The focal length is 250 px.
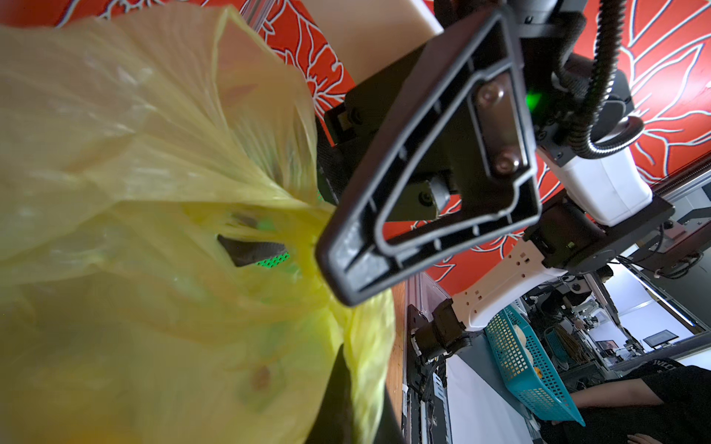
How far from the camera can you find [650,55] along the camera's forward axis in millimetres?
503

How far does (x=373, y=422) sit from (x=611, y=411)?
58.56 inches

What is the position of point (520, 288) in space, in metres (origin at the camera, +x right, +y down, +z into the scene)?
(0.247, 0.105, 0.382)

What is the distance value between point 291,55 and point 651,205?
2.349 ft

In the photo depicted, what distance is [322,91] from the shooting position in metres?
0.66

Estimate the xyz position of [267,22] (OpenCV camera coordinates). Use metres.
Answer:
(-0.227, -0.445, 0.614)

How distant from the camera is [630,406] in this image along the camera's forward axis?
968 mm

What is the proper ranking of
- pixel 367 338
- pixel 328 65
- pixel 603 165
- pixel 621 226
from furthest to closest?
1. pixel 328 65
2. pixel 621 226
3. pixel 603 165
4. pixel 367 338

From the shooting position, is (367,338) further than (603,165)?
No

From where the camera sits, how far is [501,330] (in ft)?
2.63

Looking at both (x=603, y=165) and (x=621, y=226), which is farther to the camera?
(x=621, y=226)

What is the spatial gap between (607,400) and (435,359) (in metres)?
1.11

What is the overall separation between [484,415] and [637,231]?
528 mm

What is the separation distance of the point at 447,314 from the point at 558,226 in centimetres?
25.0

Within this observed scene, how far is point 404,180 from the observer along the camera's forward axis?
74 millimetres

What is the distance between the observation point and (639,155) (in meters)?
0.58

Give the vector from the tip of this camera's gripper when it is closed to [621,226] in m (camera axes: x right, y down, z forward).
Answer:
(0.285, -0.038, 0.175)

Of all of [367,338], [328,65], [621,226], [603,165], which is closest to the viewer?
[367,338]

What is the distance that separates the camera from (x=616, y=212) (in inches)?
10.01

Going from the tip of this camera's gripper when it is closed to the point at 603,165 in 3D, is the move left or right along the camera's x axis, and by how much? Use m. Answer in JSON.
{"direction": "right", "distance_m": 0.204}

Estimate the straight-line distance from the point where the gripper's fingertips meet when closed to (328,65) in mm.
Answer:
679

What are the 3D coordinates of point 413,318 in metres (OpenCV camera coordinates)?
(0.132, 0.237, 0.610)

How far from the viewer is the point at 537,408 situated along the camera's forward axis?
727mm

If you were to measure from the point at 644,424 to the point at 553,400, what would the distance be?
55.6 centimetres

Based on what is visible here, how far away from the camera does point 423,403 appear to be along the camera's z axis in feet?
1.52
